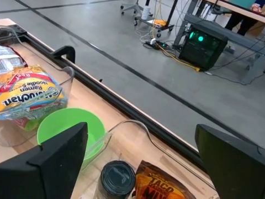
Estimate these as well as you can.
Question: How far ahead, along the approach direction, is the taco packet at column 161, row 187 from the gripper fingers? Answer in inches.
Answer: 3.9 in

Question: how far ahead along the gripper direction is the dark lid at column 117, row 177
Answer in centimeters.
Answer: 7.7 cm

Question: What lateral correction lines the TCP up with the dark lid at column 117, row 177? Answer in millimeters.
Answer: 21 mm left

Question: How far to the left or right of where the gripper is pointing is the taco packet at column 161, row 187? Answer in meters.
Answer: 0.040 m right

